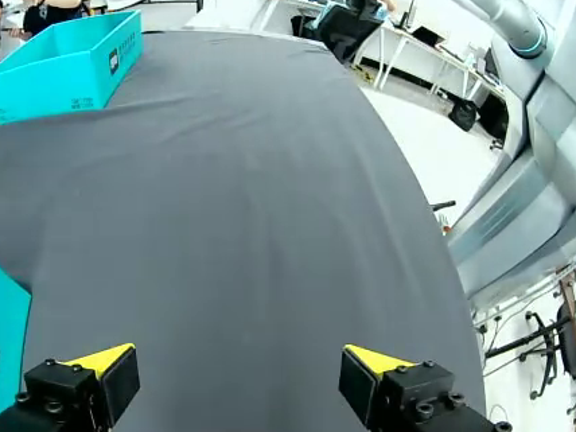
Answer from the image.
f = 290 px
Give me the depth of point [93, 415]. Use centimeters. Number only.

5.1

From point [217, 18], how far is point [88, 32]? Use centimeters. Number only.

218.3

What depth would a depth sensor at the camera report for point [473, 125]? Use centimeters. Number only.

333.1

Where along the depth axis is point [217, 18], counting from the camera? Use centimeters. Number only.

224.2

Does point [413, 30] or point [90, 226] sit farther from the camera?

point [413, 30]

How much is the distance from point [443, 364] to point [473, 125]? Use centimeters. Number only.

418.5

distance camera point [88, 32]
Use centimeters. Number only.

56.0

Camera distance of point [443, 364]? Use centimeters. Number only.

33.1

